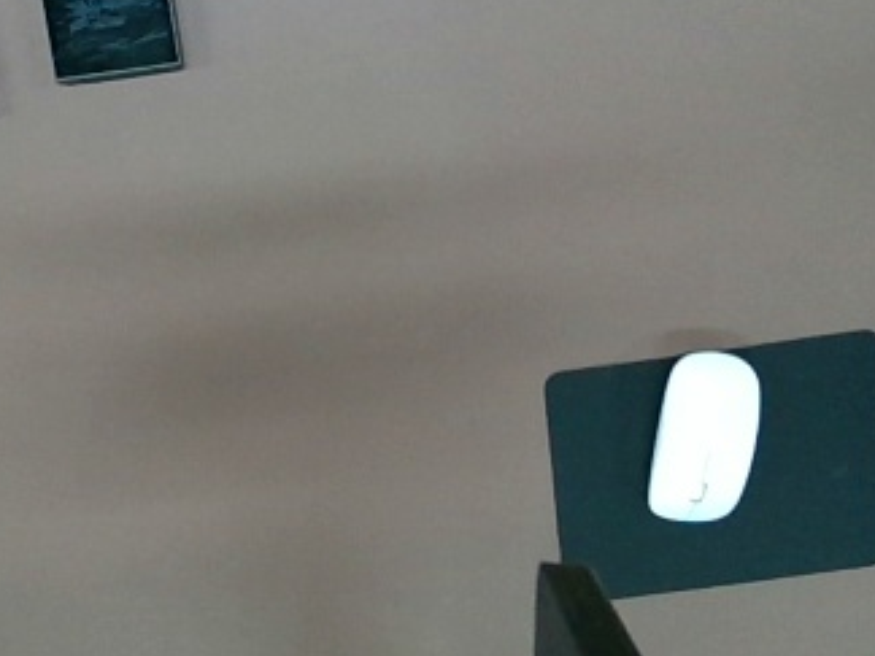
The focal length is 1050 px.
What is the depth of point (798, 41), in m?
0.592
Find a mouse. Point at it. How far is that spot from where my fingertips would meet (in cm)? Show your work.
Where the fingertips would meet: pixel (229, 588), depth ~ 16.4 cm
Mouse: pixel (708, 417), depth ~ 62.6 cm
Ahead = object depth - fingertip depth = 62.6 - 16.4 = 46.2 cm
Right of the fingertips ~ 25.9 cm
Down from the fingertips ~ 7.3 cm
Distance = sqrt(ahead**2 + right**2 + down**2) = sqrt(46.2**2 + 25.9**2 + 7.3**2) = 53.5 cm
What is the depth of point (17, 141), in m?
0.612
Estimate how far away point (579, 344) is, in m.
0.636
